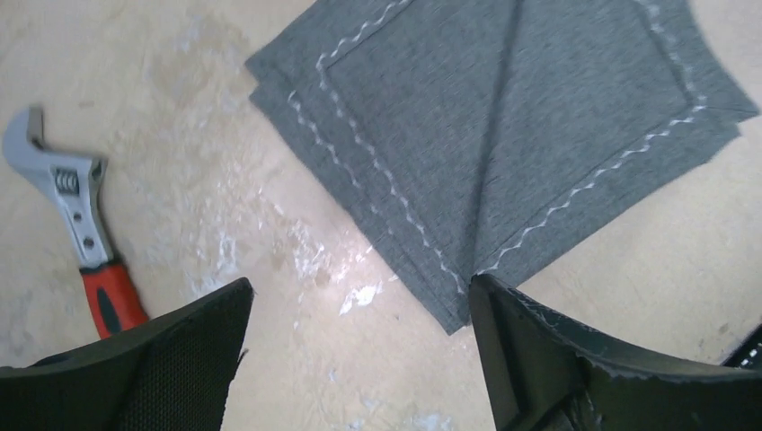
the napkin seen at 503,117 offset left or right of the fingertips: 90 mm to the right
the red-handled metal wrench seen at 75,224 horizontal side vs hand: left
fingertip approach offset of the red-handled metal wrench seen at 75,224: 111 mm
